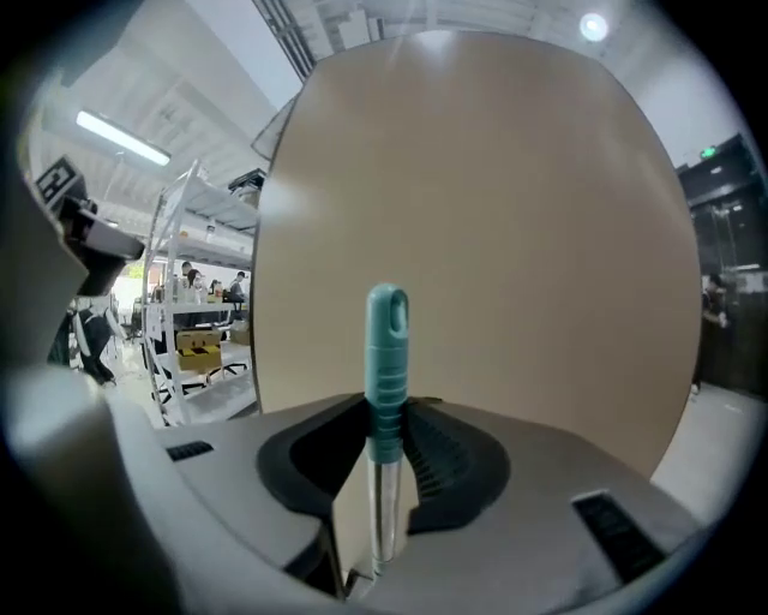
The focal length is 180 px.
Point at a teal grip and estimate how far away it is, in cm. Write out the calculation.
Pixel: (388, 302)
Endpoints: (364, 373), (406, 373)
Size in pixels = 406 − 364 = 42 px
True size ≈ 2.3 cm
Depth = focal length × true size / size in pixels = 180 × 2.3 / 42 = 9.9 cm
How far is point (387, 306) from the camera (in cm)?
9.3
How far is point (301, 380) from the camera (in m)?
0.230
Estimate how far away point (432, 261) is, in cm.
18.4
